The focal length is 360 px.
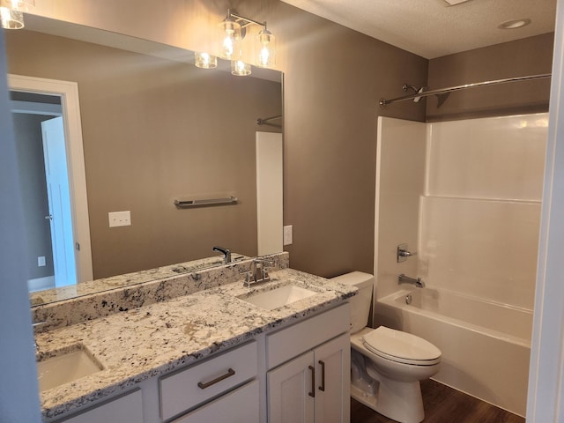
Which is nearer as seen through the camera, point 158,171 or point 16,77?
point 16,77

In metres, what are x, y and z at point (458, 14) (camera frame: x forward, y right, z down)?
(2.24, 1.10, -1.23)

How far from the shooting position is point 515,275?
2777 millimetres

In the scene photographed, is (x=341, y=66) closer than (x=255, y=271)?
No

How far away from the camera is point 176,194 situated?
1.69 m

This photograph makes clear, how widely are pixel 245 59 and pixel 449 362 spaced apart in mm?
2419

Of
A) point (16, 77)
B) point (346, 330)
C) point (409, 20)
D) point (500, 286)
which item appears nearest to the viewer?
point (16, 77)

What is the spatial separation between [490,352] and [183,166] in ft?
7.40

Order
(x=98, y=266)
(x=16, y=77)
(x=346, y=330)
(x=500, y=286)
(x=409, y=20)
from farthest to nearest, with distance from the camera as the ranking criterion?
(x=500, y=286) → (x=409, y=20) → (x=346, y=330) → (x=98, y=266) → (x=16, y=77)

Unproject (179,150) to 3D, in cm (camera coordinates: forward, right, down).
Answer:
(168, -48, -29)

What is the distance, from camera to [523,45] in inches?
106

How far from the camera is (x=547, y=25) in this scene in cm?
244

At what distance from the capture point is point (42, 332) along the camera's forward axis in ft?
4.25

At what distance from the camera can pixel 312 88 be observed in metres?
2.24

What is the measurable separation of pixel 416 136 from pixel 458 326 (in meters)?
1.57

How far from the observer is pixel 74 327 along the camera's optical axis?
1352mm

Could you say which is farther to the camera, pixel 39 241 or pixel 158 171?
pixel 158 171

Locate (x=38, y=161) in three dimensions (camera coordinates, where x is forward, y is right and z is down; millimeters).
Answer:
(1326, -902, -184)

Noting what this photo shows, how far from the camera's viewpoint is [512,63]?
9.03 ft

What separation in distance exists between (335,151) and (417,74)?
128 centimetres

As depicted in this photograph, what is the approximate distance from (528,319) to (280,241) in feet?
6.71

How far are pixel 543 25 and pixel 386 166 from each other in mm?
1373

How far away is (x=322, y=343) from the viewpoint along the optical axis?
1673 millimetres
